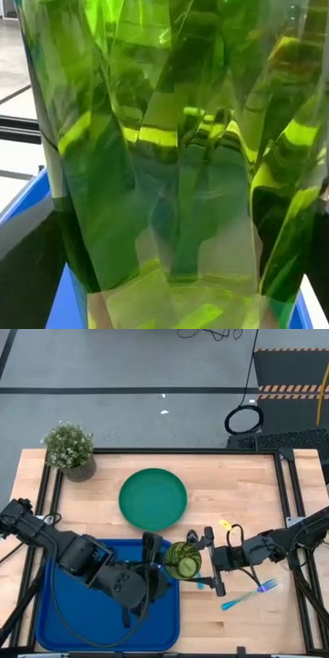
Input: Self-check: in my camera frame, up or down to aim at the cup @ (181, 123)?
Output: Up
